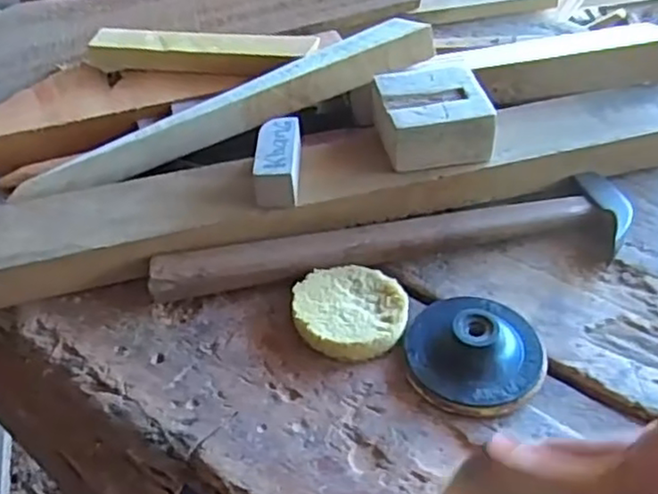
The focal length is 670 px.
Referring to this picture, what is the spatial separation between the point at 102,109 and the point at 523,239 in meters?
0.39

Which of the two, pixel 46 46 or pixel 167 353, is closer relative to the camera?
pixel 167 353

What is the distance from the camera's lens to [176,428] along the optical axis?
1.347ft

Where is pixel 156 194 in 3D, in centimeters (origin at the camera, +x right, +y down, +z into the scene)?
(-13.0, -3.9, 50.3)

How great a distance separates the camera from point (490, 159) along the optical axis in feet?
1.70

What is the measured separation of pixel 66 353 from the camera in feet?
1.50

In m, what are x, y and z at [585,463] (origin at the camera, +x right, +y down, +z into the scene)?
(0.099, 0.083, 0.259)

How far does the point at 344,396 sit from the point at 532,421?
11.7 centimetres

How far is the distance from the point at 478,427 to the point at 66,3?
62.4 cm

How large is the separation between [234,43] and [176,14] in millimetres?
137

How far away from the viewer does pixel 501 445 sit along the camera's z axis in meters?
0.28

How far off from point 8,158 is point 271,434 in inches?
14.08

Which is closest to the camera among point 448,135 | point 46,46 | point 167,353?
point 167,353

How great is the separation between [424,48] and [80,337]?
0.37 metres

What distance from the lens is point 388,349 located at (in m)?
0.44

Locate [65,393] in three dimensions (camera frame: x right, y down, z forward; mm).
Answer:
(-175, 97, 445)

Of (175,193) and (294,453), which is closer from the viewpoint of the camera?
(294,453)

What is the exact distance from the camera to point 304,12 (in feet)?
2.35

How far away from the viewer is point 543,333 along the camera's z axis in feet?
1.51

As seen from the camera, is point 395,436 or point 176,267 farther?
point 176,267

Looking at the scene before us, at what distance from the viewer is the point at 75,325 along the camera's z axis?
1.554 feet

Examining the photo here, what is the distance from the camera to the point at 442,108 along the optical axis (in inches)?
19.86

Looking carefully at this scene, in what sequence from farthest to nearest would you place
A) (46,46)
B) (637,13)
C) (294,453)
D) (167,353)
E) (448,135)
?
(637,13)
(46,46)
(448,135)
(167,353)
(294,453)
